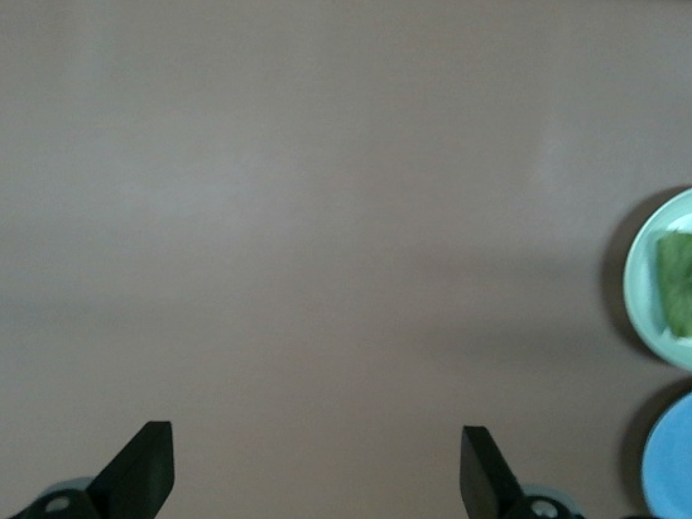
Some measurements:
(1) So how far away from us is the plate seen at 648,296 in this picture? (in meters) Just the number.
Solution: 0.522
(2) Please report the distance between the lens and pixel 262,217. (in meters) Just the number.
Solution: 0.542
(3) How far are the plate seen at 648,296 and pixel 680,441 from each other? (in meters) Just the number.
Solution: 0.168
